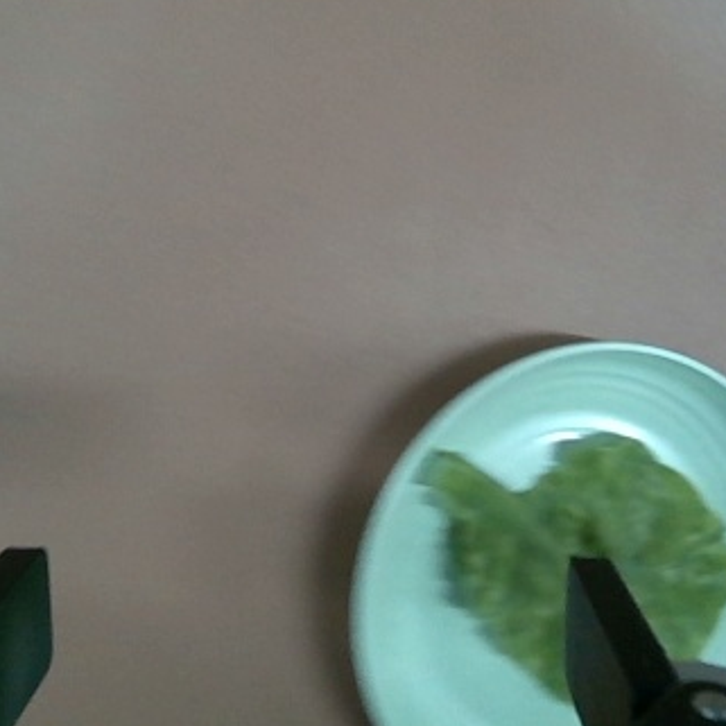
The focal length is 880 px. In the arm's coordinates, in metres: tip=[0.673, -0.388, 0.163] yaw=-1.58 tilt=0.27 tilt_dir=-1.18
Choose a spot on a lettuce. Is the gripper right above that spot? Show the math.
Lettuce: pixel (593, 530)
Spot straight below the gripper: (226, 441)
Gap right in the picture ≈ 0.142 m
Gap up in the picture ≈ -0.041 m
Picture right, in the arm's axes = (cos(yaw), sin(yaw)) = (cos(-1.58), sin(-1.58)) = (-0.009, -1.000)
Picture up, in the arm's axes = (-sin(yaw), cos(yaw)) = (1.000, -0.009)
Move = gap right × picture right + gap up × picture up = 0.142 × (-0.009, -1.000) + (-0.041) × (1.000, -0.009) = (-0.042, -0.142) m
Target = tip + move = (0.673, -0.388) + (-0.042, -0.142) = (0.631, -0.530) m
Length of the move = √((-0.042)² + (-0.142)²) = 0.148 m
Lined up (within 0.02 m)? 0.148 ≥ 0.02, so no
